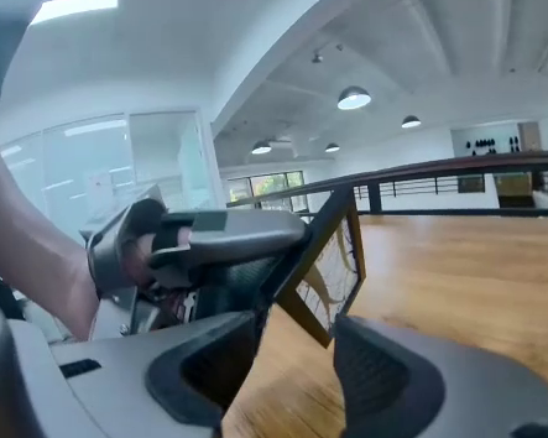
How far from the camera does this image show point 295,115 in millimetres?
4817

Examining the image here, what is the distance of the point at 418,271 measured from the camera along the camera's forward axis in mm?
315

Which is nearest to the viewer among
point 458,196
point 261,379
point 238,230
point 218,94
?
point 238,230

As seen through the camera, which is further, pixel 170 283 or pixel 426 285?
pixel 426 285

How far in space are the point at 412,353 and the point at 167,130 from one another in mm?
3136

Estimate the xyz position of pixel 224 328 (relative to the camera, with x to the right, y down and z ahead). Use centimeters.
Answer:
(-2.2, 4.7, 7.3)

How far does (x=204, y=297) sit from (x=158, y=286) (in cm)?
3.3

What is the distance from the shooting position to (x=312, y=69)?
122.18 inches

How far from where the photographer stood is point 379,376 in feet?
0.168

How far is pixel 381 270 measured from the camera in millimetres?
366

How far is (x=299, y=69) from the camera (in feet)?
10.162

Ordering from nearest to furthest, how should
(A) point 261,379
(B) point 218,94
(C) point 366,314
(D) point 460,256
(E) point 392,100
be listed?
(A) point 261,379, (C) point 366,314, (D) point 460,256, (B) point 218,94, (E) point 392,100

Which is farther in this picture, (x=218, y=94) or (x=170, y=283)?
(x=218, y=94)

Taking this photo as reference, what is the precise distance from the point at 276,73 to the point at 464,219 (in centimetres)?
397.2

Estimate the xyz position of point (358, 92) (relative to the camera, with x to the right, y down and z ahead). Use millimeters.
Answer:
(1154, -1813, 2192)

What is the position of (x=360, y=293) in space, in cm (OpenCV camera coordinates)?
(16.0, 14.1, 31.1)

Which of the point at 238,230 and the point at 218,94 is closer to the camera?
the point at 238,230

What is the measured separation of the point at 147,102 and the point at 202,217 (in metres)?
2.835

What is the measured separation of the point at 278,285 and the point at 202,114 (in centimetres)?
286.9

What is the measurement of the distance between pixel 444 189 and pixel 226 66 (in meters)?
5.890

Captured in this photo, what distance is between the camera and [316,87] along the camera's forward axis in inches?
145.62

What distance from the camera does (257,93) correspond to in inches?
148.33

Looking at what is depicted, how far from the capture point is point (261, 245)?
106 millimetres
